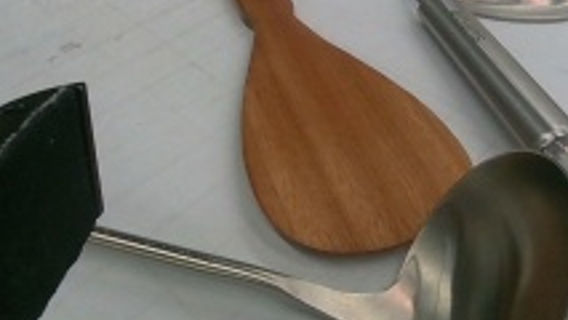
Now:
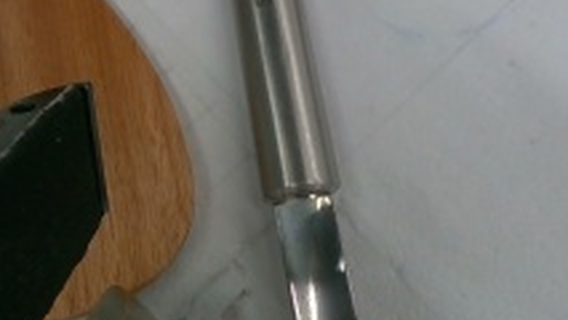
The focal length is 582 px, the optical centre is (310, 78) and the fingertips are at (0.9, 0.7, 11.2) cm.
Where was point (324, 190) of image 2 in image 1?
out of view
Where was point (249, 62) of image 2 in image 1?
[475, 81]
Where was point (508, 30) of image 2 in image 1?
out of view
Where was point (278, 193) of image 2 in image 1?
[538, 143]
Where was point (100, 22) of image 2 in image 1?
[349, 64]
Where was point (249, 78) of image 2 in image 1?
[479, 90]
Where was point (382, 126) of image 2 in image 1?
out of view
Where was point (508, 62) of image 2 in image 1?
out of view
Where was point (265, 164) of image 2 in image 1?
[520, 128]
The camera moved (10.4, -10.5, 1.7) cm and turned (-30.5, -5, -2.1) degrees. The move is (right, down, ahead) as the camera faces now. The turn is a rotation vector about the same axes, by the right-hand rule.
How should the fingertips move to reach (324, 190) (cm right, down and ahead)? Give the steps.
In image 1: out of view, so can't triangulate
Depth: about 15.9 cm
Right of the camera = (x - centre x) * depth / focal length = (324 - 310) * 15.9 / 582 = 0.4 cm
Down from the camera = (y - centre y) * depth / focal length = (190 - 78) * 15.9 / 582 = 3.1 cm
Offset = (right, down, depth) - fingertips = (0.4, 3.1, 15.9) - (0.9, 0.7, 11.2) = (-0.5, 2.4, 4.7) cm
Would closing now pinch that exact spot? no
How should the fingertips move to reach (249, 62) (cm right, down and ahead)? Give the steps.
In image 1: (475, 81)
Lens distortion: small
With the camera's turn undone = (475, 81) rotated by (30.5, 5, 2.1) degrees = (570, -258)
Disparity in x = 570 - 249 = 321 px
Pixels from centre = 570 - 310 = 260 px
Depth = (focal length * move right - pixels from centre * move ahead) / disparity = (582 * 10.4 - 260 * 1.7) / 321 = (6052.8 - 442) / 321 = 5610.8 / 321 = 17.5 cm
Right of the camera = (x - centre x) * depth / focal length = (249 - 310) * 17.5 / 582 = -1.8 cm
Down from the camera = (y - centre y) * depth / focal length = (62 - 78) * 17.5 / 582 = -0.5 cm
Offset = (right, down, depth) - fingertips = (-1.8, -0.5, 17.5) - (0.9, 0.7, 11.2) = (-2.7, -1.2, 6.3) cm
Would closing now pinch that exact spot? no
